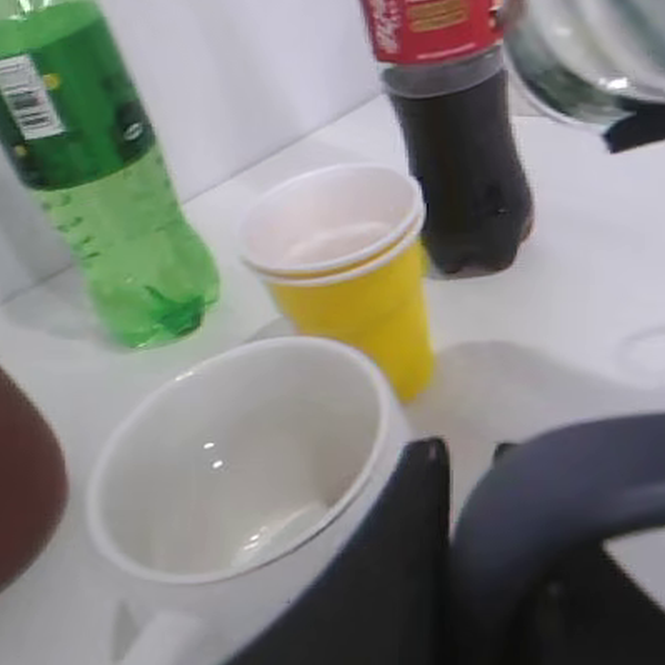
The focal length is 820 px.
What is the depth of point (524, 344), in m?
0.362
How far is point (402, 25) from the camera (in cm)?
34.2
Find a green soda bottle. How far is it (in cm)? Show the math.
Location: (75, 129)
Edges: (3, 148), (134, 86)
Size in the image = √((134 − 3)² + (148 − 86)²) = 145 px
Actual size ≈ 5.9 cm
Depth = focal length × actual size / size in the image = 820 × 5.9 / 145 = 33.4 cm
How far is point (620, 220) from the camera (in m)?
0.425
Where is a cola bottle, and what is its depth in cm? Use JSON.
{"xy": [450, 95], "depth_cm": 36.0}
